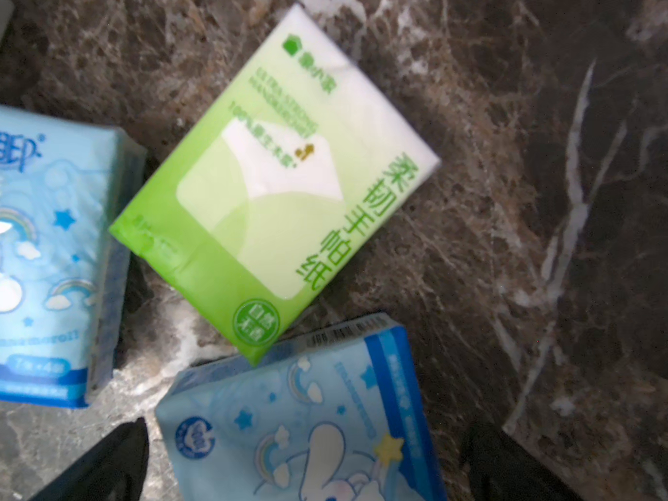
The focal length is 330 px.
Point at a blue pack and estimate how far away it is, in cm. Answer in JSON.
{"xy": [304, 433], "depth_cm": 9.0}
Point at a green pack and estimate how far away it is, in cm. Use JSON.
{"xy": [275, 186], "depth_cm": 8.2}
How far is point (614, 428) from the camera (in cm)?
12.3
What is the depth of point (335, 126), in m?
0.081
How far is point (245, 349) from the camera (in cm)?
8.7
